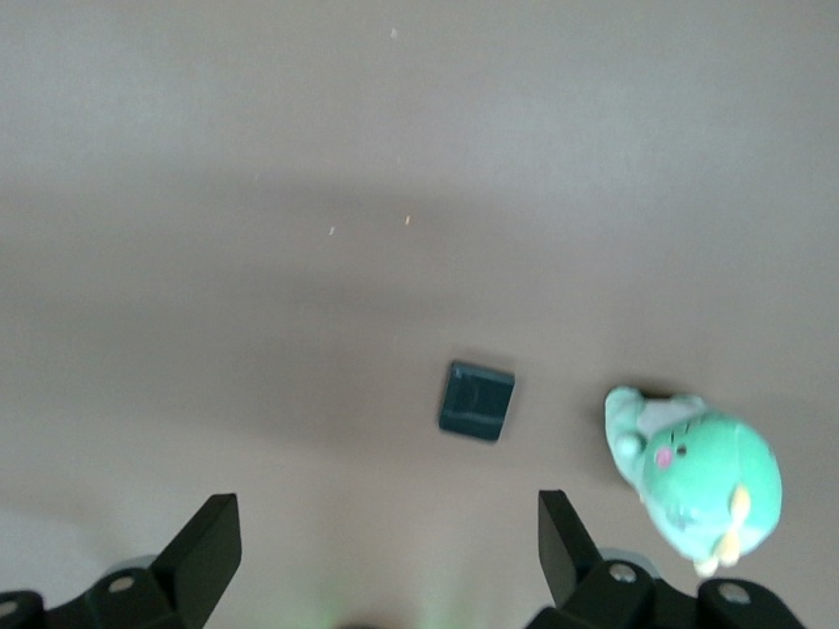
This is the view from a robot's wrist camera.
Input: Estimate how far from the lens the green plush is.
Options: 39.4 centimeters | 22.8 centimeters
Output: 39.4 centimeters
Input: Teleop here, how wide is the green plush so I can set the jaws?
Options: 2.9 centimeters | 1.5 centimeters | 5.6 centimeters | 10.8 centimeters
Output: 10.8 centimeters
